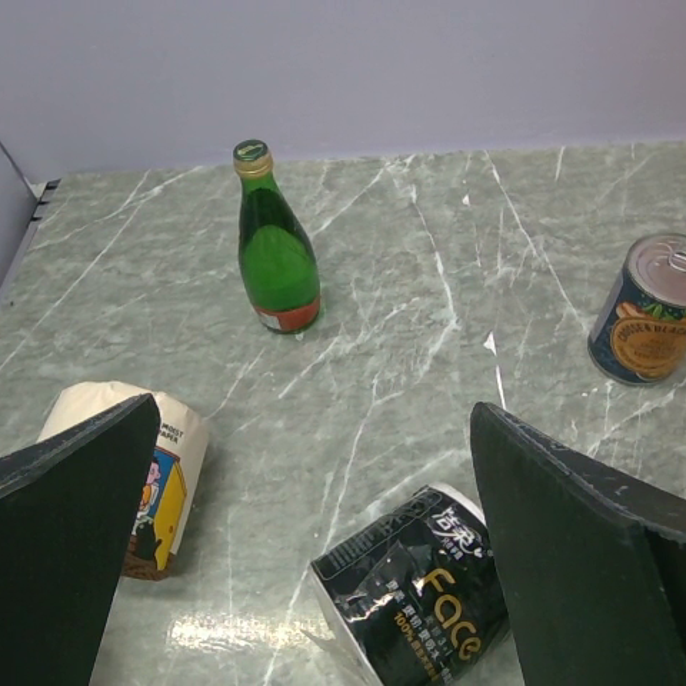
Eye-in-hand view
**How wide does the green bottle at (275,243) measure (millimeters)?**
52

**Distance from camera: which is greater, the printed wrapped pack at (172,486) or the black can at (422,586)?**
printed wrapped pack

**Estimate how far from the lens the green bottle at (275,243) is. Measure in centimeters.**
45.2

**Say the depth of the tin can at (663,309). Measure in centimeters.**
39.6

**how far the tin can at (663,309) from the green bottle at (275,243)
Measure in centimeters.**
29.4

